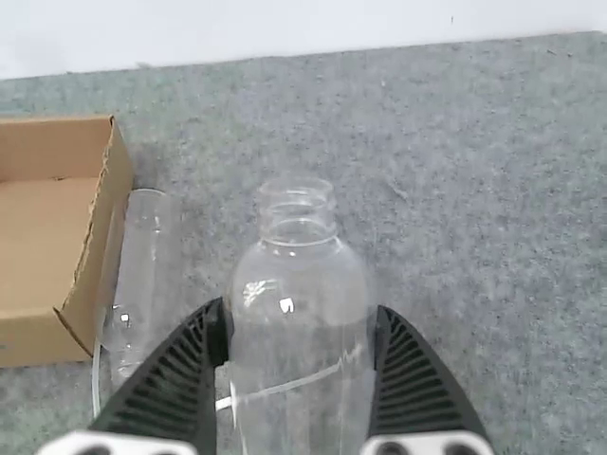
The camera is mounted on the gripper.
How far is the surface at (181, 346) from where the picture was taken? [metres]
0.107
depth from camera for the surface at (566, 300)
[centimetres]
25.6
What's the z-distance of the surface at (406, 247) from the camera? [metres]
0.279
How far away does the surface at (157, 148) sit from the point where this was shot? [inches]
13.5
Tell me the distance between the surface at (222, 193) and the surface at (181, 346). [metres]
0.211
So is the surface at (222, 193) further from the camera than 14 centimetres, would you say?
yes
